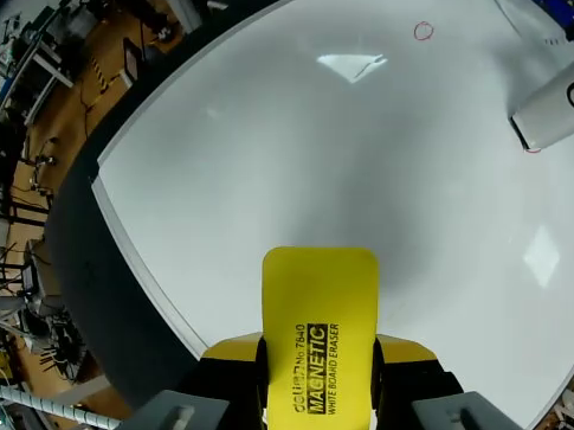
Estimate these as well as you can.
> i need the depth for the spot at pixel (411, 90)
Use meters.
0.179m.
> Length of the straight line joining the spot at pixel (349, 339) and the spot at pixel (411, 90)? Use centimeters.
20.2cm.
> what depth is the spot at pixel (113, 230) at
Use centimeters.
20.7cm.
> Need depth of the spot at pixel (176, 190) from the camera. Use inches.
7.8in.
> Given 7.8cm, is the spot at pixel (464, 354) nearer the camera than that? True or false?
False.
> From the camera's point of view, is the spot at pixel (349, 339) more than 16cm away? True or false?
False.
